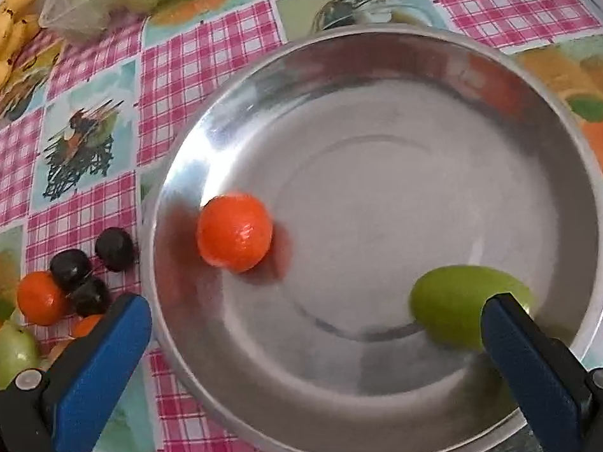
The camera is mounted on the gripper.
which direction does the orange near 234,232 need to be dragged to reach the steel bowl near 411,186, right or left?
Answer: Right.
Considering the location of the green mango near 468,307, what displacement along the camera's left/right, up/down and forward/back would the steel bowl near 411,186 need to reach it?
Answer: 1.0 cm to the right, 4.8 cm down and 6.1 cm back.
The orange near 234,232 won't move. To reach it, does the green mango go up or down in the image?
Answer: Up.
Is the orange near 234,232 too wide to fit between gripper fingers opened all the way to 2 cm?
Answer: Yep.
